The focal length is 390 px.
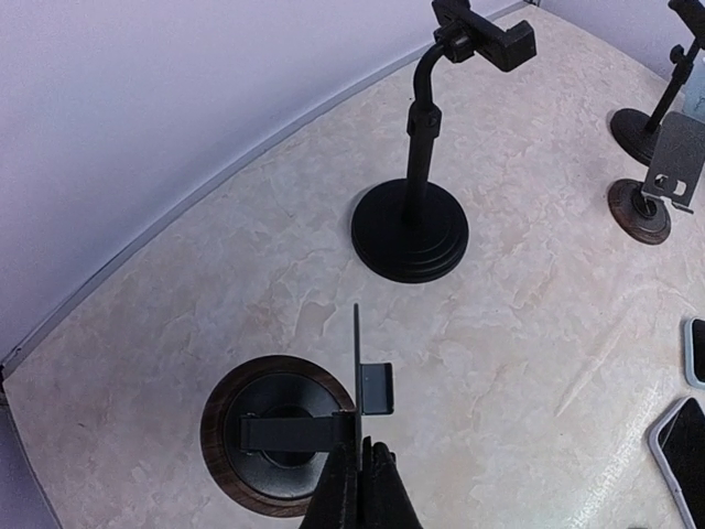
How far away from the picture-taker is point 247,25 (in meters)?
0.33

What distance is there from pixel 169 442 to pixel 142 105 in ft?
1.01

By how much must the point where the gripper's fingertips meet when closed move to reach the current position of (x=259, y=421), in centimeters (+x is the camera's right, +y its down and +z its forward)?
(-4.4, 1.9, 6.7)

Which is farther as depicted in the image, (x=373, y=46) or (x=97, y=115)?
(x=373, y=46)

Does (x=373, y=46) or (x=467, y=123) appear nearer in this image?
(x=467, y=123)

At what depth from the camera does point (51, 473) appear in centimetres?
26.2

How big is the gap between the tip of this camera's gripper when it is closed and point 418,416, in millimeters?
215

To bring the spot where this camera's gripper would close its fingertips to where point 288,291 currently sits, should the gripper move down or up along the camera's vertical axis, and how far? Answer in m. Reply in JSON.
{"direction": "up", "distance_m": 0.027}

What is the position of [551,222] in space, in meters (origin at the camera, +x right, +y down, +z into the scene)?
(0.208, -0.045, 0.373)

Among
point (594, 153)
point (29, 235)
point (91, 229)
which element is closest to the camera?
point (29, 235)

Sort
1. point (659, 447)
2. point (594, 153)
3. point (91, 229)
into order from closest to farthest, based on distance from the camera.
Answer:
point (659, 447), point (91, 229), point (594, 153)

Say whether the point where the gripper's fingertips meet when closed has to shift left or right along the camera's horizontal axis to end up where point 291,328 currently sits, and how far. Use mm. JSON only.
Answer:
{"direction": "left", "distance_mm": 55}

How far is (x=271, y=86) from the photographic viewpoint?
1.364ft

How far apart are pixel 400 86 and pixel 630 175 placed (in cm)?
32.9

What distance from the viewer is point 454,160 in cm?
41.7

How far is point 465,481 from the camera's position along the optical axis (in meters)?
0.26

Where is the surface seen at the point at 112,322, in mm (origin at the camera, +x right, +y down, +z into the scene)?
(-243, 58, 339)

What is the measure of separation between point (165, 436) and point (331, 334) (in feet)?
0.57

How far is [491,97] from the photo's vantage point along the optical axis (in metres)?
0.47

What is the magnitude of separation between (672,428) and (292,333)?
36.7 centimetres

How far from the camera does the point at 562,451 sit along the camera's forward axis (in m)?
0.27

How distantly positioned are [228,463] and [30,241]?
12.20 inches

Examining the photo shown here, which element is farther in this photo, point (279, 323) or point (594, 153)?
point (594, 153)

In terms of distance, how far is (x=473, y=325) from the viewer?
12.82 inches

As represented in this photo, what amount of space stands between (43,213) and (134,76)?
15.7cm

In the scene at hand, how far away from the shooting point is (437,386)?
30.2cm

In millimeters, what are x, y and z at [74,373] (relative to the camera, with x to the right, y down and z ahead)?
(-283, 109, 313)
